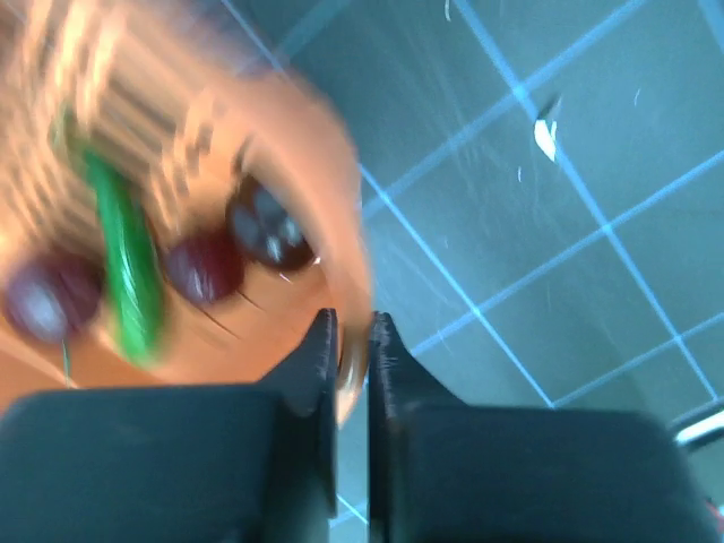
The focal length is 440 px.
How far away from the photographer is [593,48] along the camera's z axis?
0.827 feet

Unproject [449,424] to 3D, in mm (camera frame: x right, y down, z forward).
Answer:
(7, 12, 36)

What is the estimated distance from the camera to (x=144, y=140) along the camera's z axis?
232 mm

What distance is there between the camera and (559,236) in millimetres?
296

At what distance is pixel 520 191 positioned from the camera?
0.940 ft

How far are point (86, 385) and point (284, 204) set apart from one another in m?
0.164

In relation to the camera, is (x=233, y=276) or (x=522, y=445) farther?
(x=233, y=276)

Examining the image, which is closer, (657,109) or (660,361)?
(657,109)

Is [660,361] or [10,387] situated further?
[660,361]

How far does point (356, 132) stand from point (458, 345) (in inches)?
6.73

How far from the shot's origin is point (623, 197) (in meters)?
0.283

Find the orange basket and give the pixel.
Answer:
[339,225]

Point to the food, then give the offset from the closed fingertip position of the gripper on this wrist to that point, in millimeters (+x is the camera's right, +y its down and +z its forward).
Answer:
(121, 272), offset (-131, -17, 94)

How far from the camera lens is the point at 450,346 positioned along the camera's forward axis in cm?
33.4

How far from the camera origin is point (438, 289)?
0.317 m

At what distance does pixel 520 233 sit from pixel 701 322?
15.2cm

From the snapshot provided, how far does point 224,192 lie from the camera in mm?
235

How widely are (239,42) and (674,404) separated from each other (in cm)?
40.6

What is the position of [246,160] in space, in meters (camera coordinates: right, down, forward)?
(-0.059, -0.056, 0.223)
